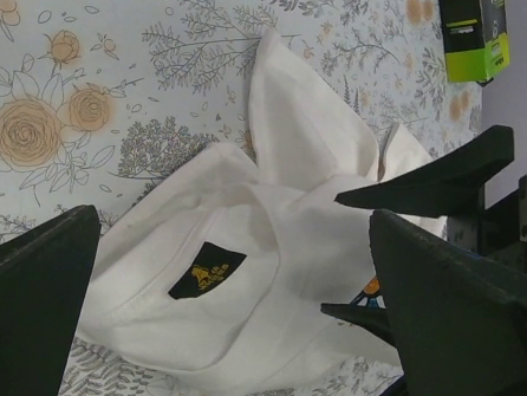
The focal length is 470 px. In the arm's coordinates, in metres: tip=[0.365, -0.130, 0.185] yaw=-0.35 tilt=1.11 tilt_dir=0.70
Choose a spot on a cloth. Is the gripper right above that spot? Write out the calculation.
Cloth: at (258, 231)
Where the gripper would land: (31, 194)
Gap right in the image ≈ 0.123 m
Gap up in the image ≈ -0.025 m
Image right, in the arm's axes = (cos(yaw), sin(yaw)) = (cos(-0.35), sin(-0.35)) = (0.939, -0.343)
Image up, in the arm's axes = (-sin(yaw), cos(yaw)) = (0.343, 0.939)
Move = gap right · image right + gap up · image up = 0.123 · (0.939, -0.343) + (-0.025) · (0.343, 0.939) = (0.107, -0.066) m
Goal = tip + move = (0.365, -0.130) + (0.107, -0.066) = (0.472, -0.196) m
Distance to move = √(0.107² + (-0.066)²) = 0.126 m
Lined up (within 0.02 m)? 0.126 ≥ 0.02, so no
